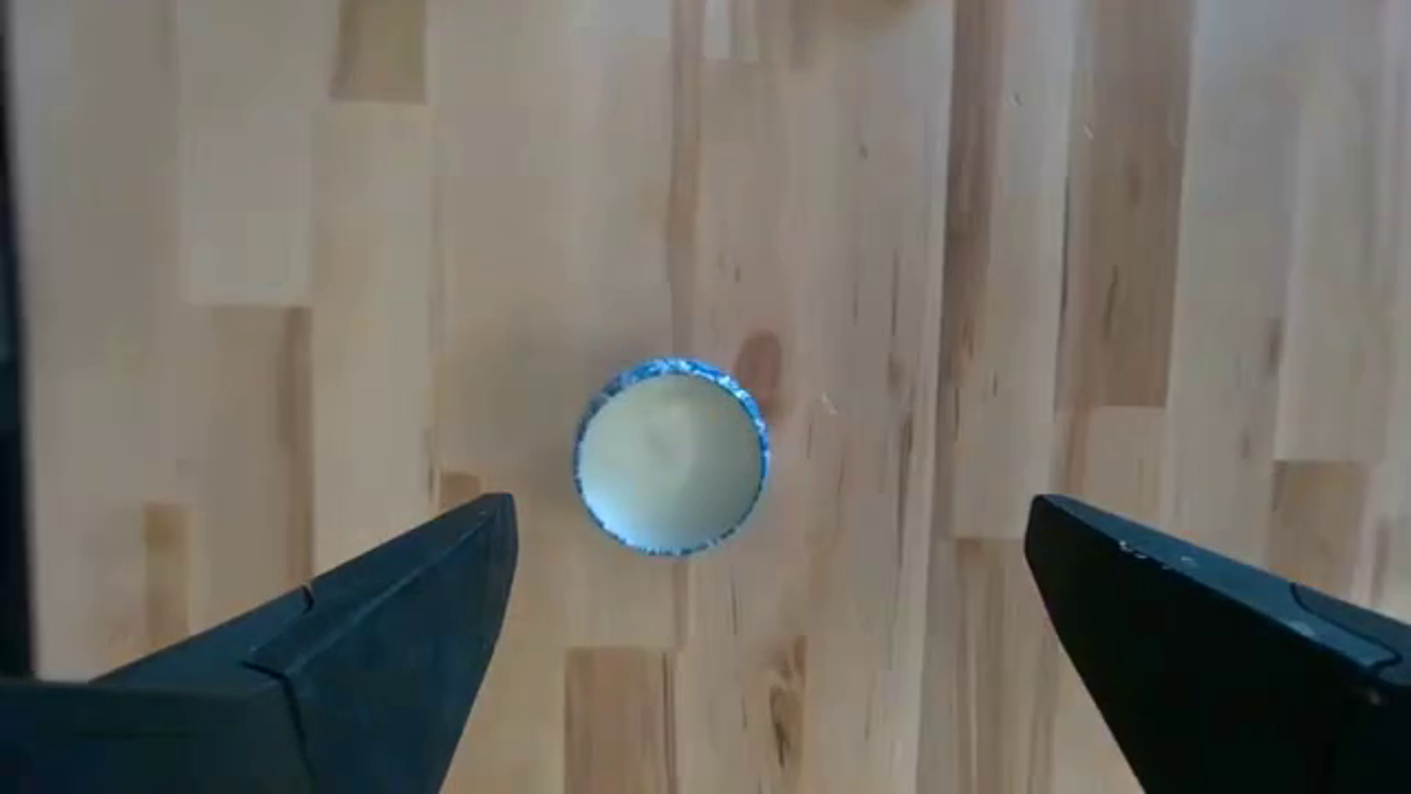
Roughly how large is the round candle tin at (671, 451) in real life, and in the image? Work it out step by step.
True size ≈ 6.2 cm
Edges: (671, 358), (671, 554)
Size in pixels = 554 - 358 = 196 px
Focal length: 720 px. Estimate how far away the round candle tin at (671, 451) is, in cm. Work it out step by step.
Distance from the camera = focal length · true size / size in pixels = 720 · 6.2 / 196 = 22.8 cm
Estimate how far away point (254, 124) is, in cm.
24.1
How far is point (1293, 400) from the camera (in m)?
0.269
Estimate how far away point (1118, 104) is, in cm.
25.7
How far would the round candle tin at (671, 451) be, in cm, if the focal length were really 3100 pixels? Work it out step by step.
Distance from the camera = focal length · true size / size in pixels = 3100 · 6.2 / 196 = 98.1 cm
